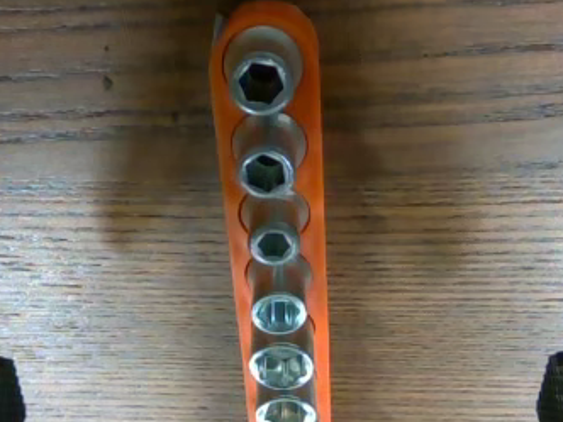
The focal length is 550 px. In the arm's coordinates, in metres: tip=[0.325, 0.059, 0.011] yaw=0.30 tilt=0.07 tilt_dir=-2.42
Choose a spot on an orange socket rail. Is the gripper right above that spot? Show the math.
Orange socket rail: pixel (267, 12)
Going straight down, the gripper lands at: (281, 377)
Offset right in the image ≈ -0.004 m
Offset up in the image ≈ 0.060 m
Image right, in the arm's axes = (cos(yaw), sin(yaw)) = (cos(0.30), sin(0.30)) = (0.955, 0.296)
Image up, in the arm's axes = (-sin(yaw), cos(yaw)) = (-0.296, 0.955)
Move = offset right * image right + offset up * image up = -0.004 * (0.955, 0.296) + 0.060 * (-0.296, 0.955) = (-0.022, 0.056) m
New position = tip + move = (0.325, 0.059) + (-0.022, 0.056) = (0.303, 0.115) m
Length of the move = sqrt((-0.022)^2 + 0.056^2) = 0.060 m
Lined up (within 0.02 m)? 0.060 >= 0.02, so no
